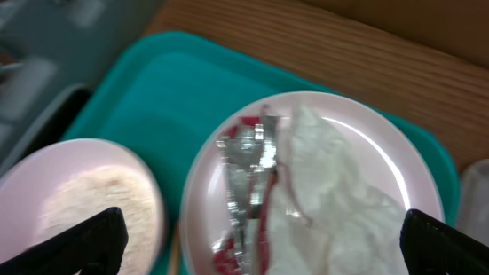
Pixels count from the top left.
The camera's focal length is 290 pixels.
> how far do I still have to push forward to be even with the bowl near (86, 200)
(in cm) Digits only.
9.5
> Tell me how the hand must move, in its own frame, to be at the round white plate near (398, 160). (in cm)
right by 10.5, then down by 5.1, then forward by 11.9
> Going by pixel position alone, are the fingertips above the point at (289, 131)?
no
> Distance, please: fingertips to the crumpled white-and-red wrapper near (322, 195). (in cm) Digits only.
14.5
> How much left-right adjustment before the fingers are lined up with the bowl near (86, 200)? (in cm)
left by 13.0
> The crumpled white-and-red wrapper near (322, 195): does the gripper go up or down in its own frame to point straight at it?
down
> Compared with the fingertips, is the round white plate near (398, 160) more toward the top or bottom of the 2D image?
top
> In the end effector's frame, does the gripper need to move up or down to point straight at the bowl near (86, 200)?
down
